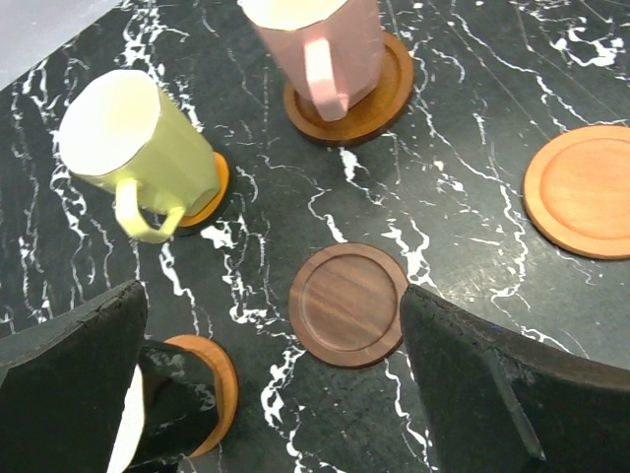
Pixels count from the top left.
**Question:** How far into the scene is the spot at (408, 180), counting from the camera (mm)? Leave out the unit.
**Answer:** 329

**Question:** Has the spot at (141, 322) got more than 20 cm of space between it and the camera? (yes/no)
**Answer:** no

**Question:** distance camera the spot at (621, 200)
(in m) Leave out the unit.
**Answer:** 0.279

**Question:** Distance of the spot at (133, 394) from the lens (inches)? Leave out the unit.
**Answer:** 8.1

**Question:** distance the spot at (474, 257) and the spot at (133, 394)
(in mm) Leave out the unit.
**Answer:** 230

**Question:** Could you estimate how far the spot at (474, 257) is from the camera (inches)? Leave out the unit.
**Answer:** 11.8

